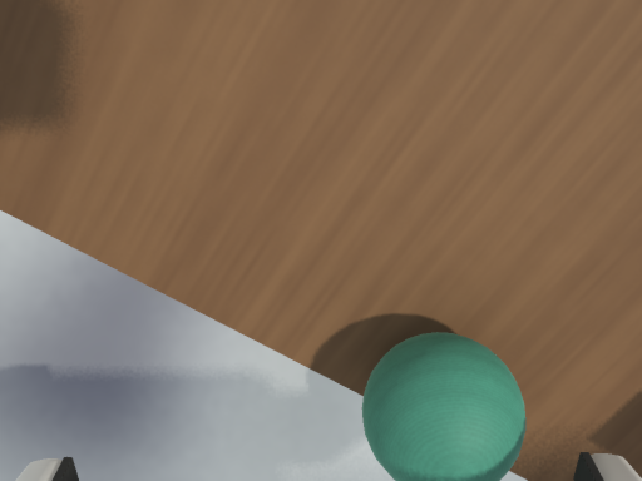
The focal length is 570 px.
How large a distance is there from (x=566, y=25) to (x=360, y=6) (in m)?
0.045

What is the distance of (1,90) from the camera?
0.131 meters

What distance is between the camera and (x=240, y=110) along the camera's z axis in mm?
132

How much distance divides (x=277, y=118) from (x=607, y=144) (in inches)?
3.05

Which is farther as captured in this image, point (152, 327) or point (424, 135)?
point (152, 327)

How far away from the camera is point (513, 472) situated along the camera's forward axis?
7.07 inches

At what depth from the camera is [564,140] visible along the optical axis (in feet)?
0.441

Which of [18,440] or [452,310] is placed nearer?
[452,310]

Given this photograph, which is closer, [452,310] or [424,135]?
[424,135]

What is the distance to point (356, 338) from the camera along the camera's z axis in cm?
15.9

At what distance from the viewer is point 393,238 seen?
5.73 inches

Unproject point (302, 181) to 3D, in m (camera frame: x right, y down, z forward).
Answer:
(-0.004, -0.014, 0.139)

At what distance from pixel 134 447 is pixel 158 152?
9.7 centimetres

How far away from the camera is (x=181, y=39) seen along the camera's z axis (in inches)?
4.95

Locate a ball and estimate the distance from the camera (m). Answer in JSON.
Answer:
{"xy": [443, 411], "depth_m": 0.125}

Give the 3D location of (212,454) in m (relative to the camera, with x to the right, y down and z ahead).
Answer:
(-0.034, 0.067, 0.179)

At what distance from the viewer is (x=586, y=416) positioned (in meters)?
0.170

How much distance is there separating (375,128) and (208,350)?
0.255 feet
